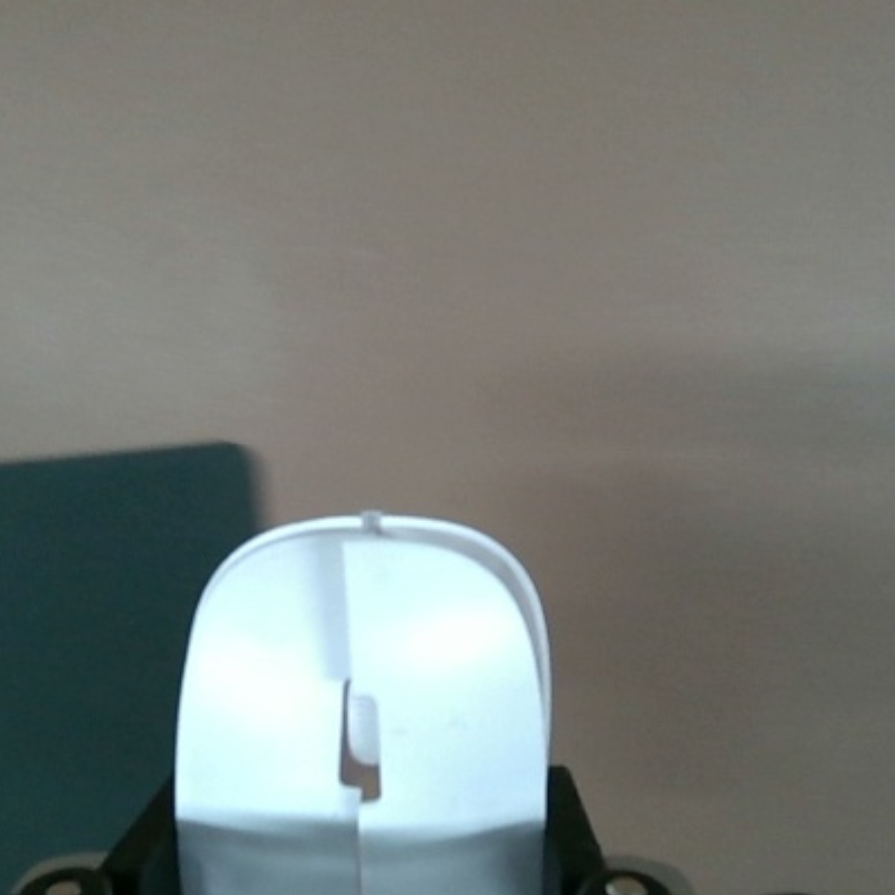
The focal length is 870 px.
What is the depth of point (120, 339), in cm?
28.9
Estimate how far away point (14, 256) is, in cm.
28.5
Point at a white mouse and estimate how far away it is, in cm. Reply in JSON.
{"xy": [364, 709], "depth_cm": 12.5}
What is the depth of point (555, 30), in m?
0.273
